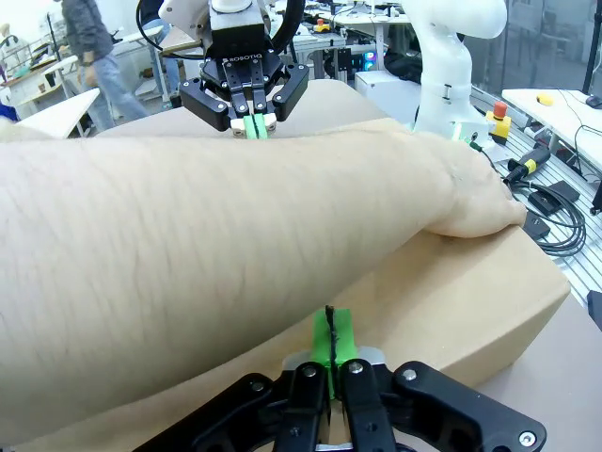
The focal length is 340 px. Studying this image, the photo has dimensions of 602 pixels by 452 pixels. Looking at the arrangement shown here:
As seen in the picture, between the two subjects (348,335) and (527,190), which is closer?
(348,335)

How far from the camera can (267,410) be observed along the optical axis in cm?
9.0

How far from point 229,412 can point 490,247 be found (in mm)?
189

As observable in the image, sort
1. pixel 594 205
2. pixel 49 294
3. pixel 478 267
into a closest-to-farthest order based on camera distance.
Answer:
pixel 49 294
pixel 478 267
pixel 594 205

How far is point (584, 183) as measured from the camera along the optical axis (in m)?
0.624

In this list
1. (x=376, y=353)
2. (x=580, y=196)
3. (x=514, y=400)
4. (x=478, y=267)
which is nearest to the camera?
(x=376, y=353)

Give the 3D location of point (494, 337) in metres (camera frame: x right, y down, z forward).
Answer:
(0.104, 0.057, 0.154)

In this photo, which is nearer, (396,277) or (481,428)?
(481,428)

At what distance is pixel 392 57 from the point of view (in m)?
2.026

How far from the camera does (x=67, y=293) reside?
6.4 centimetres

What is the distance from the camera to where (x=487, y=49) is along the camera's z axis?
9.019ft

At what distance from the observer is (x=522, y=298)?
16.7 cm

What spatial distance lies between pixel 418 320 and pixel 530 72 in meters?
3.416

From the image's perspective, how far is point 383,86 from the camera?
73.00 inches

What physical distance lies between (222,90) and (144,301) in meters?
0.264

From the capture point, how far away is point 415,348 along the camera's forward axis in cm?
15.8

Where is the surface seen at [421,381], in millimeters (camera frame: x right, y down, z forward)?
(36, 45, 89)

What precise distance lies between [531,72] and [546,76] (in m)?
0.180

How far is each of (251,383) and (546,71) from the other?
11.247 feet

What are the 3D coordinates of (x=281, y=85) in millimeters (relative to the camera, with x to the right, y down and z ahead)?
(-17, -140, 311)

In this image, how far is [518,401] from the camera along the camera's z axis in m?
0.208

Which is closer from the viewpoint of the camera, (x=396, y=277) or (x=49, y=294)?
(x=49, y=294)

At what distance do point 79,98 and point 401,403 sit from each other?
1.386 metres
